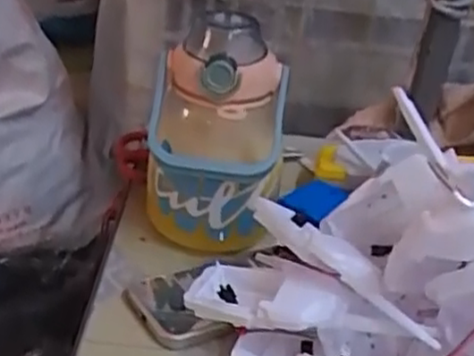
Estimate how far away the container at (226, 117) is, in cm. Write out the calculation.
Opposite edges: (226, 10), (204, 251)
Real size ≈ 19.1 cm
Size in the image = √((226 − 204)² + (251 − 10)²) = 242 px
Focal length ≈ 720 px
Distance from the camera = focal length × real size / size in the image = 720 × 19.1 / 242 = 56.8 cm
